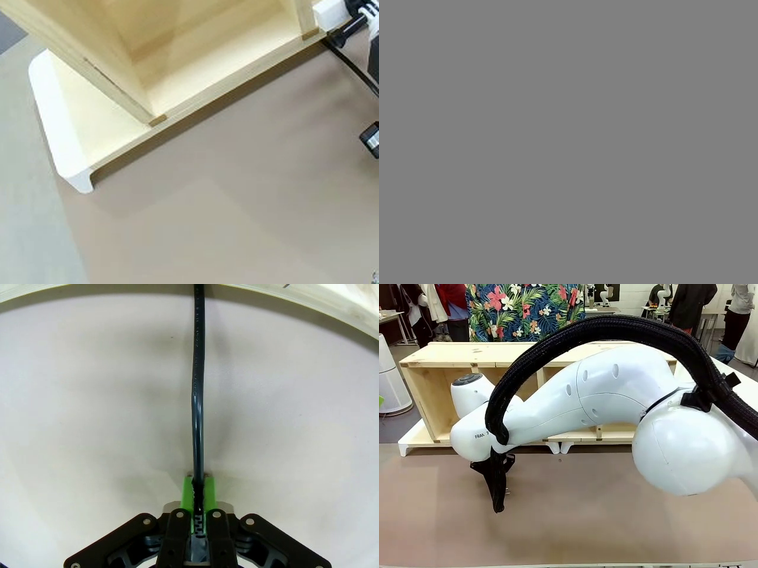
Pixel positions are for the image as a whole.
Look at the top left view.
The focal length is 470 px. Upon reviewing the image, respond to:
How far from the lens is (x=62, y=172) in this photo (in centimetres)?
54.4

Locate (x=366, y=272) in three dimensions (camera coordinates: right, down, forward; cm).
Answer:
(18.4, 13.4, 45.4)

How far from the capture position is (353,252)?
465mm

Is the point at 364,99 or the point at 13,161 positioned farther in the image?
the point at 13,161

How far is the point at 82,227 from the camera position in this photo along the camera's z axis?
0.574 m

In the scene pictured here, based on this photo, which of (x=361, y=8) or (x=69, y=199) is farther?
(x=69, y=199)

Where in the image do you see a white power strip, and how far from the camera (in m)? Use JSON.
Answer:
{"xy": [331, 13], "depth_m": 0.480}

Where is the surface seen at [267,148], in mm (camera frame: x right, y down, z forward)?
(88, 8, 529)

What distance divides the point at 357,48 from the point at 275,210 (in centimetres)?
21.5

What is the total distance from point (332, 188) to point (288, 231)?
0.067 meters

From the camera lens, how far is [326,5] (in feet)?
1.578

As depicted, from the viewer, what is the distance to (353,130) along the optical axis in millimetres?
504

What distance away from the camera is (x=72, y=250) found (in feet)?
4.895

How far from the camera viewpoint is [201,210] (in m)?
0.533

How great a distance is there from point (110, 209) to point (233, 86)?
0.696 feet

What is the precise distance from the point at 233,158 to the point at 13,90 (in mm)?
1473

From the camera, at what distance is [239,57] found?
0.499 m
